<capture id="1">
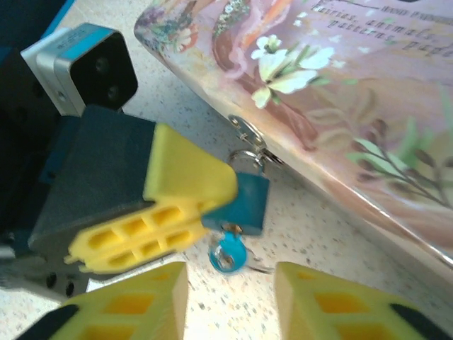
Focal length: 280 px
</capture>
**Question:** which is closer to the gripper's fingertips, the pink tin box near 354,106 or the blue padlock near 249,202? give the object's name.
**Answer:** The blue padlock

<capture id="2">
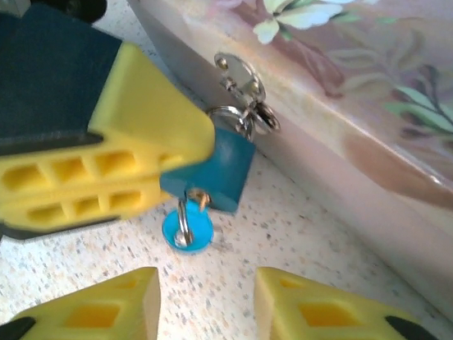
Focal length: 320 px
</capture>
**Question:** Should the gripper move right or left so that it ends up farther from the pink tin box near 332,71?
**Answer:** Left

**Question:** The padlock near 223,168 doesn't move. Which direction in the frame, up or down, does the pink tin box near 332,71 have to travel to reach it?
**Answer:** Down

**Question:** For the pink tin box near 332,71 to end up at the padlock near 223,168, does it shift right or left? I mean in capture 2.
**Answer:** Left

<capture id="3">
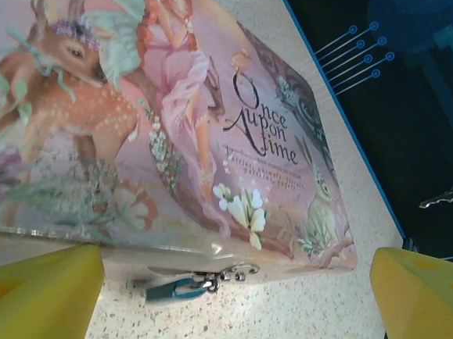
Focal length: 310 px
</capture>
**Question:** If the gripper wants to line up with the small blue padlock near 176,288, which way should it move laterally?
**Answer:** Left

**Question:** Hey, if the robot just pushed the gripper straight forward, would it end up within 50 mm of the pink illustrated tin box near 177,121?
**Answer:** Yes

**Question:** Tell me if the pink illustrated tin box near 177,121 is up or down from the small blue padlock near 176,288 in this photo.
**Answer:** Up

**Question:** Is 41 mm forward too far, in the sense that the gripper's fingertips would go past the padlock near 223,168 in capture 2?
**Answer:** Yes

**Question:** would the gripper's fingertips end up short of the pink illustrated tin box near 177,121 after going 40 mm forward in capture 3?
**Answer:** Yes

